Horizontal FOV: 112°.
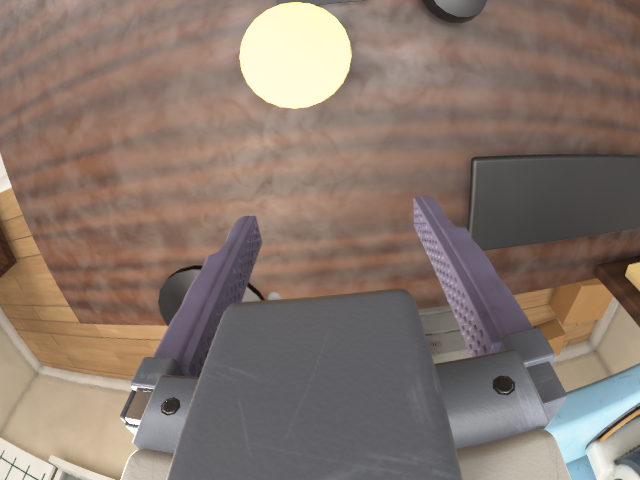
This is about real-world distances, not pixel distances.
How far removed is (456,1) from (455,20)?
0.084 feet

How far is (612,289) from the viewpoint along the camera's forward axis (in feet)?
1.316

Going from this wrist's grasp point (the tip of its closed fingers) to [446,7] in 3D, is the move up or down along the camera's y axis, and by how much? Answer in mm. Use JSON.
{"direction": "up", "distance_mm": 229}

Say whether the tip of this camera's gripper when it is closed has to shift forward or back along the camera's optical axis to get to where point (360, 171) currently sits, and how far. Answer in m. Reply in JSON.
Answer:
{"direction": "forward", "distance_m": 0.225}

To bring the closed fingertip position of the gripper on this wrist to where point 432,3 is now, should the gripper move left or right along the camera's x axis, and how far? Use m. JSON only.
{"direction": "right", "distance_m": 0.109}

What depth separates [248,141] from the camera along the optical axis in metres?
0.378

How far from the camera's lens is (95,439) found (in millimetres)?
1515

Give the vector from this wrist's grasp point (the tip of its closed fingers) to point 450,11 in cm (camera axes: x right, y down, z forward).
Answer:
(12.7, -22.6, 9.4)

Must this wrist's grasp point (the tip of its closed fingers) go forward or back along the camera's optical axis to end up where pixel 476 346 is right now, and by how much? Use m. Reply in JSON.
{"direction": "back", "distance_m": 0.085}

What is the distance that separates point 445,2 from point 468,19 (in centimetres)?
3.7

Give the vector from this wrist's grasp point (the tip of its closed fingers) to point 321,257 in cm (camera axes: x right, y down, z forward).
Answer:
(-0.6, 3.5, 28.9)

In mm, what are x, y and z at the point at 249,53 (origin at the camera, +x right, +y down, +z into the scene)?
(-63, -167, 256)

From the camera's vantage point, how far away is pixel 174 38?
0.313m

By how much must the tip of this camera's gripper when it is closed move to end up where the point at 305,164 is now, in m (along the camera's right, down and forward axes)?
(-0.026, -0.082, 0.223)

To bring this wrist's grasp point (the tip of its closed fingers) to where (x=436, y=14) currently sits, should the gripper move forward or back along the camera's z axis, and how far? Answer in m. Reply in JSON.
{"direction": "forward", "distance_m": 0.110}

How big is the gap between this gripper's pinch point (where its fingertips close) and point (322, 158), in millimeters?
236

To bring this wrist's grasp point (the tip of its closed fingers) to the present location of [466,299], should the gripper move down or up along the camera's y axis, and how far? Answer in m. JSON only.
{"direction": "down", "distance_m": 0.029}

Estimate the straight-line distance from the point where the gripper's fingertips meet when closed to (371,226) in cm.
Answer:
26.9

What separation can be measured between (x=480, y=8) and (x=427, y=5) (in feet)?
0.190

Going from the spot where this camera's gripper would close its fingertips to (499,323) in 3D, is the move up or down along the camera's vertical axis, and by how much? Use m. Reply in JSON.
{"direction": "down", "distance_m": 0.033}
